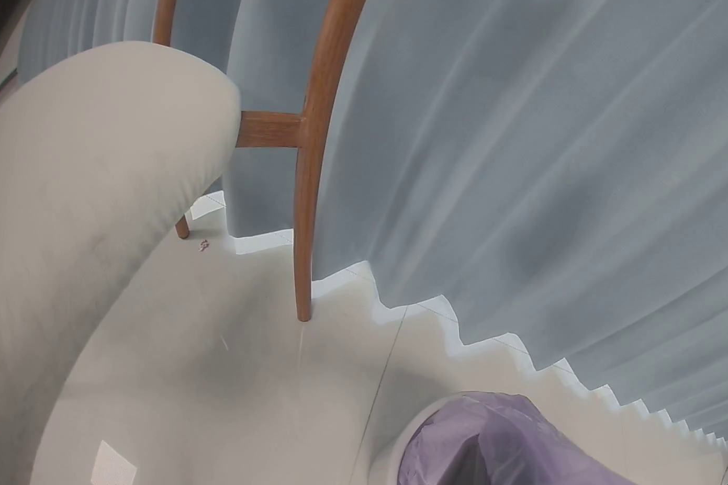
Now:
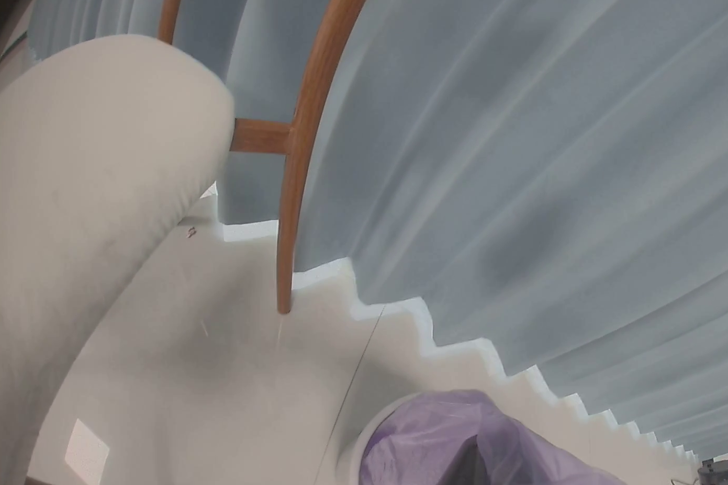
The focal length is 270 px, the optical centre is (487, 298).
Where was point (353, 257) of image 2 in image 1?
[371, 259]
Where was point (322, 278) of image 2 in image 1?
[341, 284]
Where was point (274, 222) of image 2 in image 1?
[287, 229]
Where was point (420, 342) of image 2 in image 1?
[446, 342]
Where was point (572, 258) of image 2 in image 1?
[603, 241]
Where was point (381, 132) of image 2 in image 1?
[394, 124]
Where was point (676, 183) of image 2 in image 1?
[706, 155]
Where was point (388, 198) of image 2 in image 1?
[405, 193]
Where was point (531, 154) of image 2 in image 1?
[553, 135]
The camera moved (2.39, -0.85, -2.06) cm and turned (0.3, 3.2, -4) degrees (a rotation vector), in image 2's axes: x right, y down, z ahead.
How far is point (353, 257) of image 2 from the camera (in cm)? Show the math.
Same point in image 1: (371, 259)
Lens distortion: too large to triangulate
Estimated depth ≈ 57.6 cm
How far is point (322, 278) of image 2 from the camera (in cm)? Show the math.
Same point in image 1: (341, 284)
Lens distortion: too large to triangulate
Estimated depth ≈ 56.1 cm
